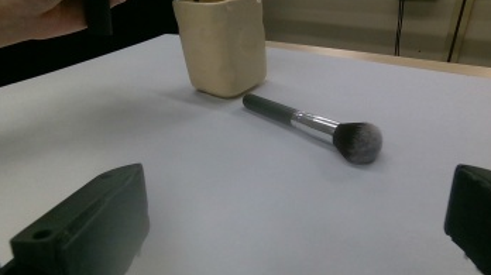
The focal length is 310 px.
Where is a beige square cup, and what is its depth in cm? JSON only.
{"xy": [220, 24], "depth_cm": 31.7}
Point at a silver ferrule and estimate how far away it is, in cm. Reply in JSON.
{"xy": [315, 124], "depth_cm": 27.7}
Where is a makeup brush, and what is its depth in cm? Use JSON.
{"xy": [356, 137], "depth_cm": 24.3}
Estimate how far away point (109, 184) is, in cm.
7.5
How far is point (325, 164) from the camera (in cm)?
25.3
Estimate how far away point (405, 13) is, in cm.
131.5
